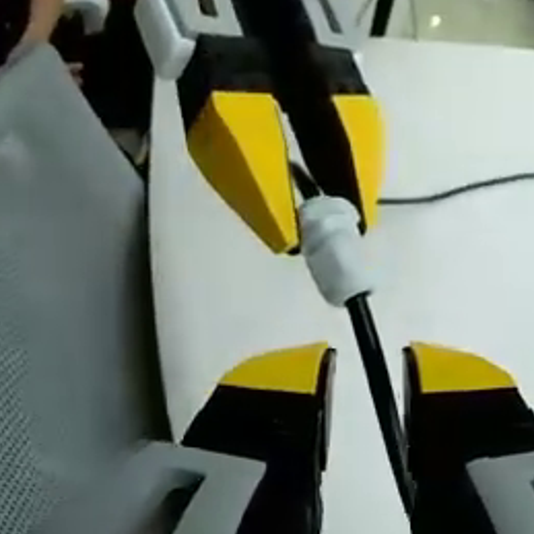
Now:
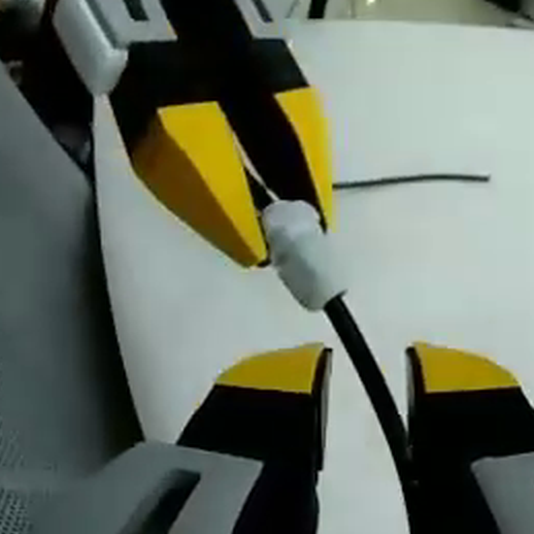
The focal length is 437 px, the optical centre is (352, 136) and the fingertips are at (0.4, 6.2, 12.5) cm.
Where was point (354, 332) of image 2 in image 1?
[369, 330]
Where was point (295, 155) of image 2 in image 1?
[345, 155]
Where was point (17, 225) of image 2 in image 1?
[68, 216]
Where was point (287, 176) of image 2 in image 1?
[334, 174]
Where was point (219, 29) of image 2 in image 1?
[286, 33]
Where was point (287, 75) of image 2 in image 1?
[347, 80]
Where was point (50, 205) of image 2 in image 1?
[102, 199]
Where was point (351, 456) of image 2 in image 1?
[364, 462]
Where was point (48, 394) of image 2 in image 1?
[82, 382]
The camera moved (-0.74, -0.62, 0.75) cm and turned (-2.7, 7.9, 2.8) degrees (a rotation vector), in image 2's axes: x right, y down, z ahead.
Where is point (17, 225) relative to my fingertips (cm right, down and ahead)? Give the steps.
In image 1: (68, 216)
Lens distortion: too large to triangulate
Depth ≈ 21.7 cm
Right of the camera ≈ -21.6 cm
Down from the camera ≈ 5.8 cm
From the fingertips = (right, down, depth) - fingertips = (-21.6, 5.8, 21.7) - (0.4, 6.2, 12.5) = (-22.0, -0.4, 9.2) cm
Between the fingers? no
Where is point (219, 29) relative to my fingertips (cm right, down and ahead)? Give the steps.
In image 1: (286, 33)
Lens distortion: too large to triangulate
Depth ≈ 13.8 cm
Right of the camera ≈ -4.4 cm
Down from the camera ≈ -3.5 cm
From the fingertips = (right, down, depth) - fingertips = (-4.4, -3.5, 13.8) - (0.4, 6.2, 12.5) = (-4.8, -9.7, 1.3) cm
Between the fingers? no
